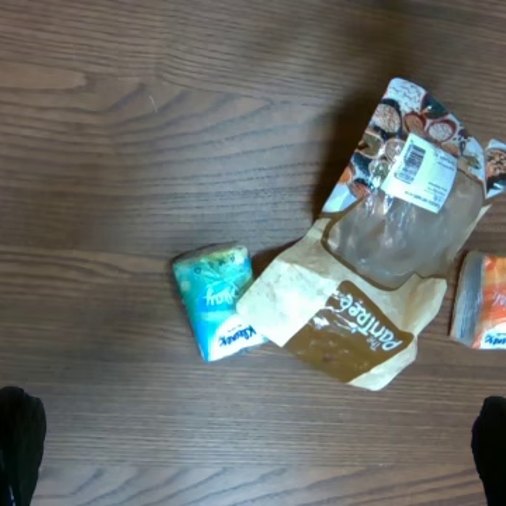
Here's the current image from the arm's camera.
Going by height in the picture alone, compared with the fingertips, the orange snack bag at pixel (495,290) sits higher.
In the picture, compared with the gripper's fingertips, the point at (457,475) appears lower.
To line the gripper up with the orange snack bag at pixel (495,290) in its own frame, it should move 0.184 m to the right and 0.106 m down.
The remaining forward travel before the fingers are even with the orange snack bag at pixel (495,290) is 0.232 m.
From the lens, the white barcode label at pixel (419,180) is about 0.295 m away.
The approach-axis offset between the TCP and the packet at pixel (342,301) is 0.190 m.
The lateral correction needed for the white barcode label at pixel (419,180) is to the right.
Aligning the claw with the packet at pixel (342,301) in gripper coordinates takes 0.058 m to the right and 0.090 m down.
